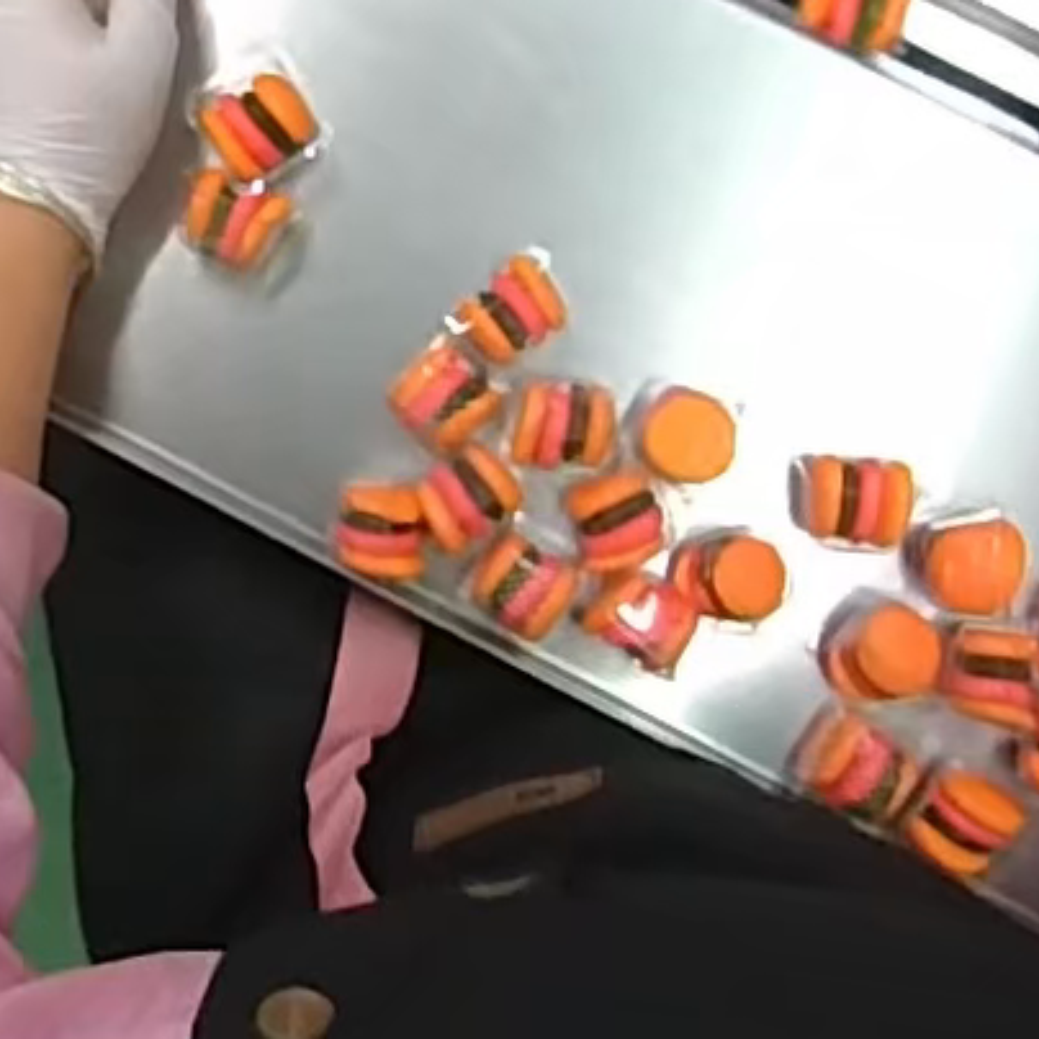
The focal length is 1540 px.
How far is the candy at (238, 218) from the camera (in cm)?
51.9
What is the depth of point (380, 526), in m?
0.514
